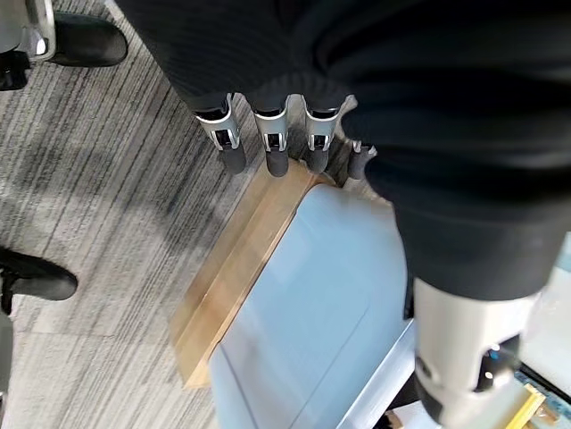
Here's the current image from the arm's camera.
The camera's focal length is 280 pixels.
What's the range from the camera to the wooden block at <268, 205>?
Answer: 602mm.
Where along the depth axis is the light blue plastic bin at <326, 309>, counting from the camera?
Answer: 396mm.
